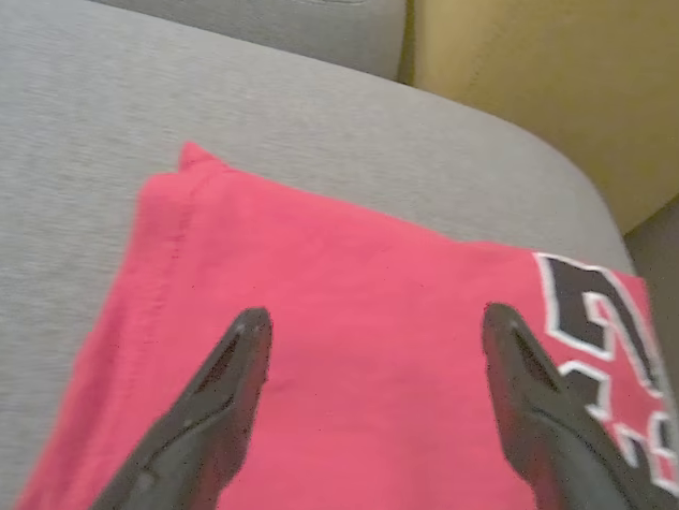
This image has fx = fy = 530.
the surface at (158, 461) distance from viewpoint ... 7.2 centimeters.
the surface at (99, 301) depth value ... 20.4 centimeters.
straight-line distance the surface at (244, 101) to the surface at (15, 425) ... 19.7 centimeters.
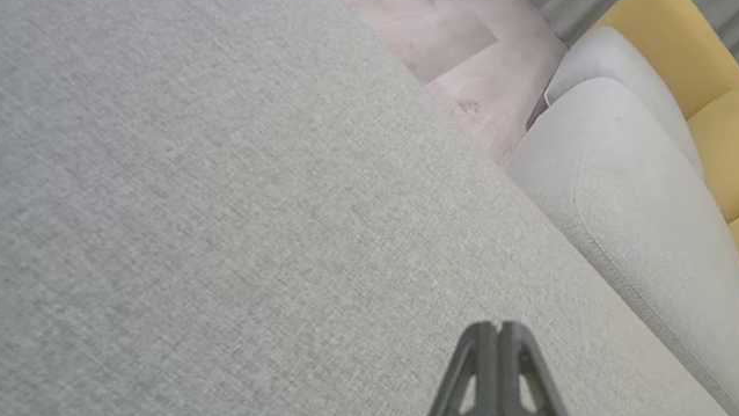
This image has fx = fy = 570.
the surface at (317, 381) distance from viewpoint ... 18.2 centimeters.
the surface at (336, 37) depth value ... 37.1 centimeters.
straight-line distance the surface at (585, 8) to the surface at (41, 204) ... 368.4 centimeters.
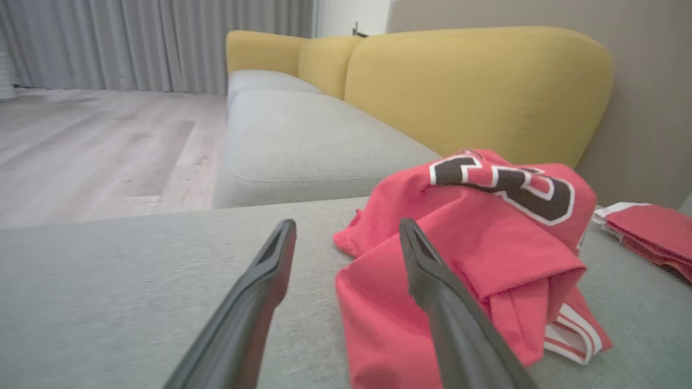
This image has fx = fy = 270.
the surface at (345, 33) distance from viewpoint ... 216.5 centimeters.
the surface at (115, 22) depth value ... 246.6 centimeters.
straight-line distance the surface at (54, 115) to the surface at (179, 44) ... 152.6 centimeters.
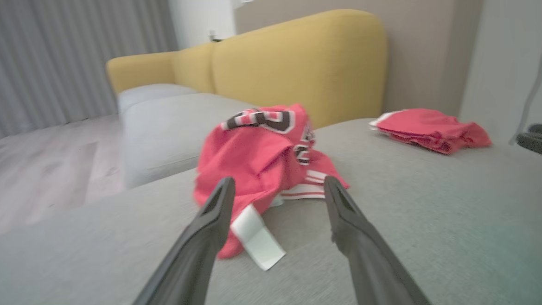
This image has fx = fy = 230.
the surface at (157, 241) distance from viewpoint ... 23.7 centimeters.
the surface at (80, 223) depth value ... 28.7 centimeters.
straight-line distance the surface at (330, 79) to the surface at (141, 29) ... 328.2 centimeters.
